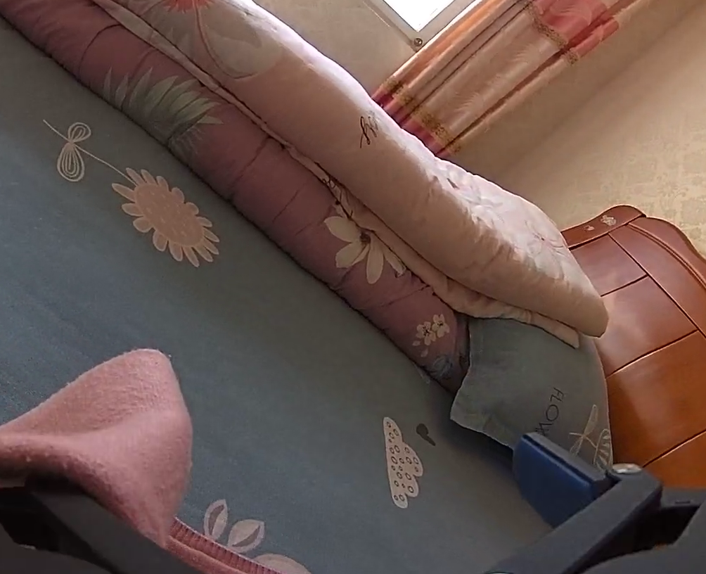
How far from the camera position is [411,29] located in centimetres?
213.7

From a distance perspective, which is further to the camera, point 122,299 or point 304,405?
point 304,405

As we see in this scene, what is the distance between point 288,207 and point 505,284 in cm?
37.8

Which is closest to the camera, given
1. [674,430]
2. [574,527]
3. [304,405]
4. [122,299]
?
[574,527]

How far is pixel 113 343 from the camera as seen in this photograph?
0.393 metres

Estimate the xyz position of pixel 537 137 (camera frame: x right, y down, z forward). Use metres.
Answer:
(0.879, -0.720, 2.328)

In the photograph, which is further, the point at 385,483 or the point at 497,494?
the point at 497,494

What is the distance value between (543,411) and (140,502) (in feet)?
2.581

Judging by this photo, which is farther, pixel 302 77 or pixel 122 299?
pixel 302 77

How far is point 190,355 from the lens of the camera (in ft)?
1.504

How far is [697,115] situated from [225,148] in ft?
5.898

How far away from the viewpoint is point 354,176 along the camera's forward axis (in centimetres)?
74.8

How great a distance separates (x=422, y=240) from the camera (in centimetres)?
80.8

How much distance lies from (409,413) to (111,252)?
1.463 ft

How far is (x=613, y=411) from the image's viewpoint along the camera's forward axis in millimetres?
1016

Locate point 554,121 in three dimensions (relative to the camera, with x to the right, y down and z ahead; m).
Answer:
(0.962, -0.800, 2.296)

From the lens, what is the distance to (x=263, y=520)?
385 millimetres

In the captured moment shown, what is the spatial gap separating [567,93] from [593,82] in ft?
0.505

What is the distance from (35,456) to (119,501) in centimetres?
1.8

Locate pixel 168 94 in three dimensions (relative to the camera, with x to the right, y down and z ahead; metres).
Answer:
(-0.248, -0.263, 0.647)

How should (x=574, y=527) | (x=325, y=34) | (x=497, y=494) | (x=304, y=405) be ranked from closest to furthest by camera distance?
(x=574, y=527) < (x=304, y=405) < (x=497, y=494) < (x=325, y=34)

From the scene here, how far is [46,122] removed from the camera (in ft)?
1.655

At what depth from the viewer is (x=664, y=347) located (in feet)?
3.489
